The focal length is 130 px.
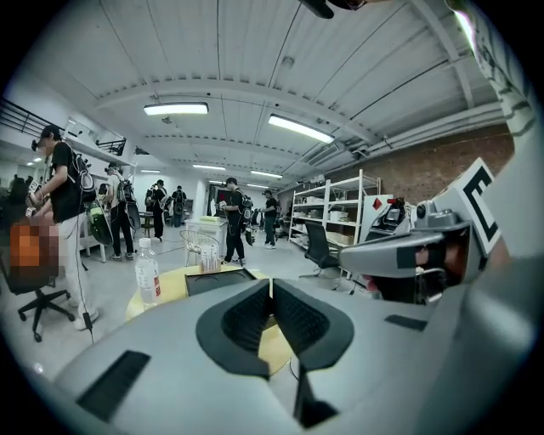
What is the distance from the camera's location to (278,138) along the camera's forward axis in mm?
2884

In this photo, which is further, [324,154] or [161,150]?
[161,150]

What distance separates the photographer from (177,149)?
134.34 inches

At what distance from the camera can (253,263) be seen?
2.484 m

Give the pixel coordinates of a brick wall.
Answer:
(425, 169)

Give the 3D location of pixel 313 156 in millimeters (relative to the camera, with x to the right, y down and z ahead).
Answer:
(1239, -1790, 3475)

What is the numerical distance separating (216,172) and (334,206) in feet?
14.476

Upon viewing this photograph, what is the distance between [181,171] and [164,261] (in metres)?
3.993

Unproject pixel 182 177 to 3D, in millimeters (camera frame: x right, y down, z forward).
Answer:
(-3507, -1554, 4356)

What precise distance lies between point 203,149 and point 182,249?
124.22 inches

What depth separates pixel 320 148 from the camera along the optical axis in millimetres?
2994

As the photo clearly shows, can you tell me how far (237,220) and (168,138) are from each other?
3325 mm

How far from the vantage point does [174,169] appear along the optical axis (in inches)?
166.70

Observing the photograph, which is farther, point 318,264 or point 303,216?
point 303,216

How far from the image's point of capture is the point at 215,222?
2158mm

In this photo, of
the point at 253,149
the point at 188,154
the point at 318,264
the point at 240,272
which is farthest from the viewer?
the point at 188,154

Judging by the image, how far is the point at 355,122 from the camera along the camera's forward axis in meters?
1.802

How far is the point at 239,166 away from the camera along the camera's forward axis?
16.054 feet
